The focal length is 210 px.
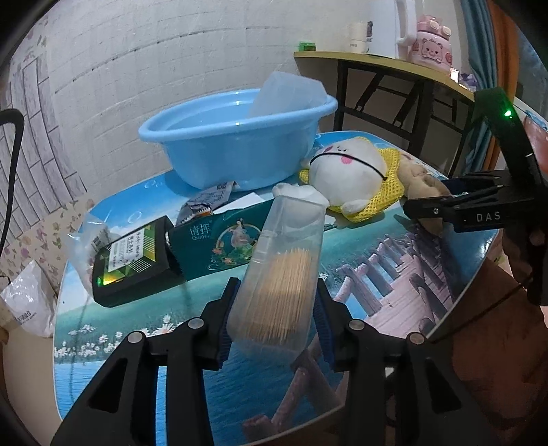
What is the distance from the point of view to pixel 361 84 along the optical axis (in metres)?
0.657

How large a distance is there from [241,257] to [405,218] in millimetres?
176

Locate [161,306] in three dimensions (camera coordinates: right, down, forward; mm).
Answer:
(-90, 61, 141)

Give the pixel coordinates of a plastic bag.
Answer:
(85, 241)

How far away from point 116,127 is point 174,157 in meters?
0.553

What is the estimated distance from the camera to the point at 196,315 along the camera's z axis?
0.137 m

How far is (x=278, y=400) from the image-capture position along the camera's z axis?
94mm

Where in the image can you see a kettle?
[383, 20]

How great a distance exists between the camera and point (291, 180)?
0.252 meters

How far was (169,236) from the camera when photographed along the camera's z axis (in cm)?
13.1

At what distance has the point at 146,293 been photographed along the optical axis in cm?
14.4

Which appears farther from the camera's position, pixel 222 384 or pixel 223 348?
pixel 222 384

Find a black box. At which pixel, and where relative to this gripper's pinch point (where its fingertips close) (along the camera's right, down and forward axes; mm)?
(134,264), offset (-110, -7, 6)

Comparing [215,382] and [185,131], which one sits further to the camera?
[185,131]

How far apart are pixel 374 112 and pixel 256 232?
2.709 feet

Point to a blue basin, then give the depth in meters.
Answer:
(237, 138), 0.165 meters

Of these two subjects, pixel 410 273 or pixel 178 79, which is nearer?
pixel 410 273

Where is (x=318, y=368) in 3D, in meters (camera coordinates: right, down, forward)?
(0.026, 0.085, 0.107)

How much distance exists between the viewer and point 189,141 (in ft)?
0.540

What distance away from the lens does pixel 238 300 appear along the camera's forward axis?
0.092m

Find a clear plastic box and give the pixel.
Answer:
(287, 93)

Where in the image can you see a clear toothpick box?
(283, 271)

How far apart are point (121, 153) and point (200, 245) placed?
673 millimetres
